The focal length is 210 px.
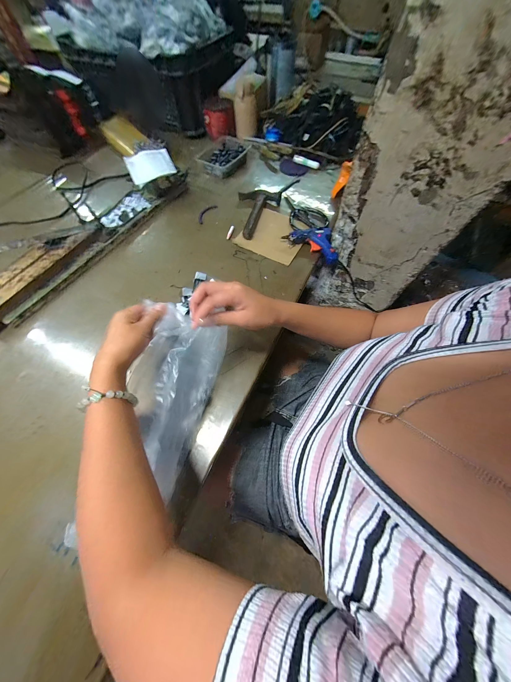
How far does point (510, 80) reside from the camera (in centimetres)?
23.0

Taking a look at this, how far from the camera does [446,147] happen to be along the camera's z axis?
288mm

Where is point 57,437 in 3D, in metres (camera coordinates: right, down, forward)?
(-0.322, 0.158, 0.350)

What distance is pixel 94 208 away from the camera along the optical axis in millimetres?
664

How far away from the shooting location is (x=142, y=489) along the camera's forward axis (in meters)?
0.211

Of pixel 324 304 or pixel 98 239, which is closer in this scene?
pixel 98 239

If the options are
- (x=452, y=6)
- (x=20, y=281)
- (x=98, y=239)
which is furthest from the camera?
(x=98, y=239)

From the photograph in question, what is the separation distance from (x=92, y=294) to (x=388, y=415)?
0.585m

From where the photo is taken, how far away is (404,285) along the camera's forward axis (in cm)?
47.9

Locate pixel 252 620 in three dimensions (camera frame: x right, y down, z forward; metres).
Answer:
(-0.002, 0.163, 0.125)

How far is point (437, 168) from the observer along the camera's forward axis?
12.12 inches

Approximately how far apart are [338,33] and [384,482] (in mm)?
1820

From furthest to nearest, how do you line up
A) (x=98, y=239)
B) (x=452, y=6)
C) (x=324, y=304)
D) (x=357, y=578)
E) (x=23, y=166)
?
(x=23, y=166) → (x=324, y=304) → (x=98, y=239) → (x=452, y=6) → (x=357, y=578)

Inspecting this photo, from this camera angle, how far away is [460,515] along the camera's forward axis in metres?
0.116

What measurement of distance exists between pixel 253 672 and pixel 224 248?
599 mm

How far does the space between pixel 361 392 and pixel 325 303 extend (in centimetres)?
47.9

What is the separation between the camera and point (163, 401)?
31.3 centimetres

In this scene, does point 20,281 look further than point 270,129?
No

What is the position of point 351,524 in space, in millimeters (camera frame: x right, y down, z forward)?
(63, 122, 143)

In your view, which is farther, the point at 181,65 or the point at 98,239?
the point at 181,65

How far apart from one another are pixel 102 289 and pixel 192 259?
0.213m

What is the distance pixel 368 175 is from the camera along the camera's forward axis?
1.165 ft

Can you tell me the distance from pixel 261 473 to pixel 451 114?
63.0 cm
